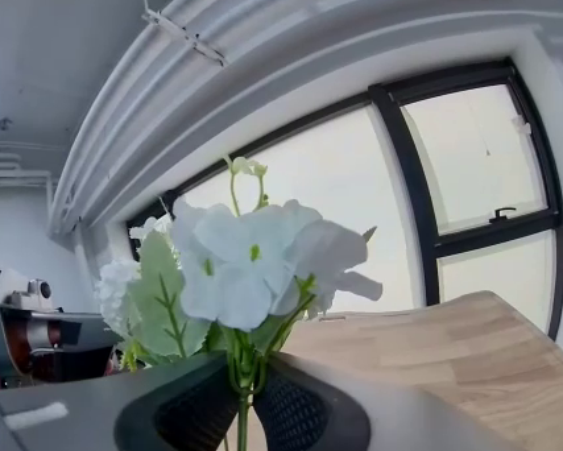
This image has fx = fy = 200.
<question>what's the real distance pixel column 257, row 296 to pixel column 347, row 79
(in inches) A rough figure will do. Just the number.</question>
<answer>44</answer>
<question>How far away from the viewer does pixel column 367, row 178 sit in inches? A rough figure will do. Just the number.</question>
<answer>43</answer>
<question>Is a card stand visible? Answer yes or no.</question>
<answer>no</answer>
